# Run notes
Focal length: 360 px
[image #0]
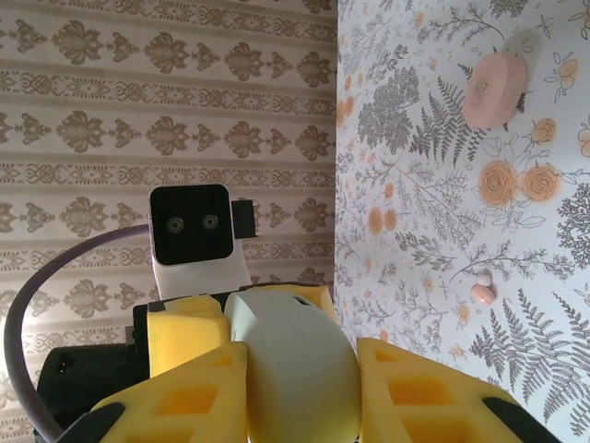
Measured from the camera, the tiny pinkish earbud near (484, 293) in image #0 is 31.8 centimeters away.
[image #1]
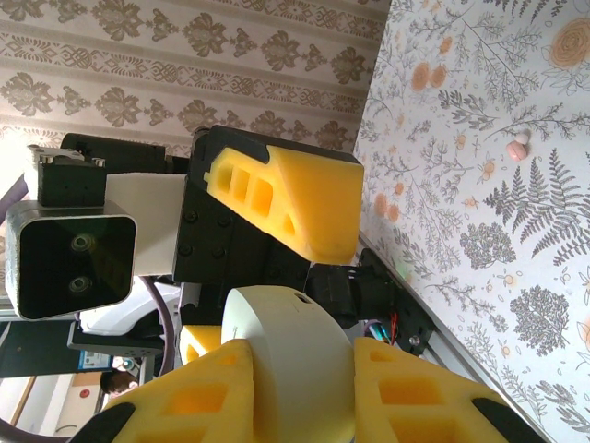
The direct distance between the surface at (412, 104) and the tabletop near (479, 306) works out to 29.9 centimeters.
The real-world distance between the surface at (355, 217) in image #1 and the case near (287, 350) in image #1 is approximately 4.5 centimeters.
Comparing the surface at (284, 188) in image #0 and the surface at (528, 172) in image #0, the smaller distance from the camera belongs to the surface at (528, 172) in image #0.
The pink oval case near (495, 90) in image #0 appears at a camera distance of 28.5 centimeters.
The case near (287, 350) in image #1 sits 8.2 centimeters from the camera.
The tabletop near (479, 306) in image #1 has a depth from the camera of 39.7 centimeters.
